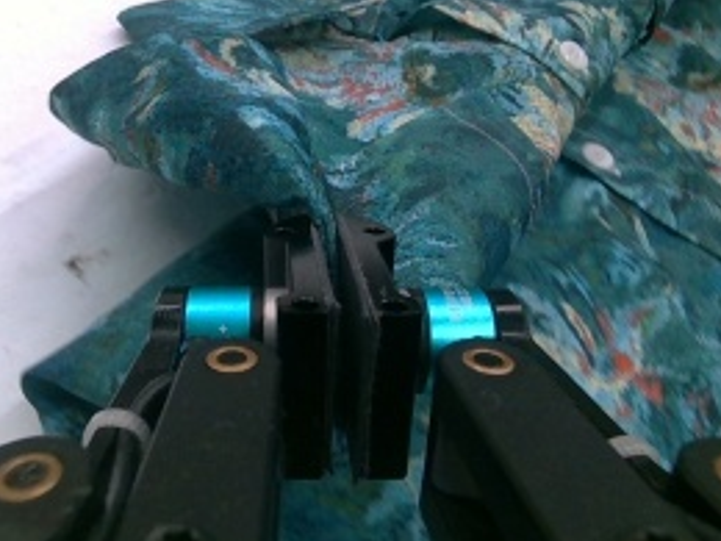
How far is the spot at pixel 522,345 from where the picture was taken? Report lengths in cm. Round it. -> 9
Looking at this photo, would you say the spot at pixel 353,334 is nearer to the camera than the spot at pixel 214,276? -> Yes
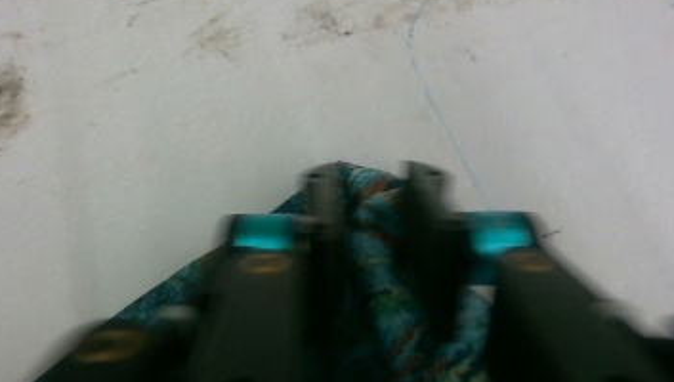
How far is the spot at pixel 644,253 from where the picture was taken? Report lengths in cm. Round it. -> 11
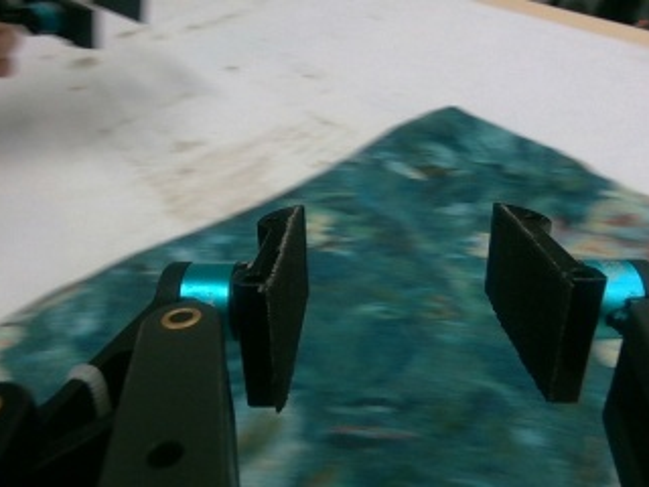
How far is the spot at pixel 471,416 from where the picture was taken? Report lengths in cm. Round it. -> 15
